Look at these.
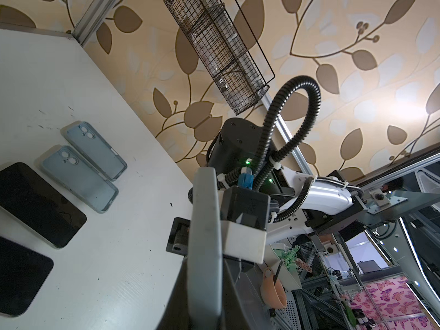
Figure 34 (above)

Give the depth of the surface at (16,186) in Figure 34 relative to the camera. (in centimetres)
26.6 centimeters

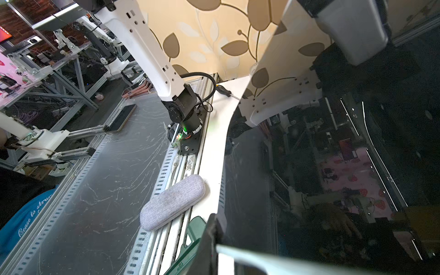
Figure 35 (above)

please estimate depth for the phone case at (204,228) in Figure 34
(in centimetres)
7.0 centimeters

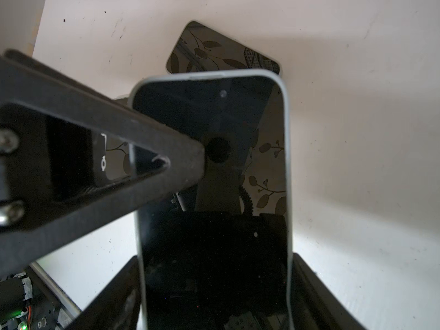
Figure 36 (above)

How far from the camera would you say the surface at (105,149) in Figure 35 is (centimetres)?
62.7 centimeters

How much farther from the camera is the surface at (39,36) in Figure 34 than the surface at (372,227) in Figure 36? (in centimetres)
28.1 centimeters

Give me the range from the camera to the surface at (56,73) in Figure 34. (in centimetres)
43.8 centimeters

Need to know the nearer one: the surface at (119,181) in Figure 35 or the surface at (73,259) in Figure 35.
the surface at (73,259) in Figure 35

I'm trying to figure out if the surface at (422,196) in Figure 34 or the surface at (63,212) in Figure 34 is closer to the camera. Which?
the surface at (63,212) in Figure 34

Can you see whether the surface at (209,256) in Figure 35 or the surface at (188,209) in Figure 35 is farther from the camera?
the surface at (188,209) in Figure 35

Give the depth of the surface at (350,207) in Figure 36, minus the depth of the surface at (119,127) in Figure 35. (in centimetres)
-51.1 centimeters

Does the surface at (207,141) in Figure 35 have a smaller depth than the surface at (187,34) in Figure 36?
no

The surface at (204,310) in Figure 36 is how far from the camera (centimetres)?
9.0 centimeters

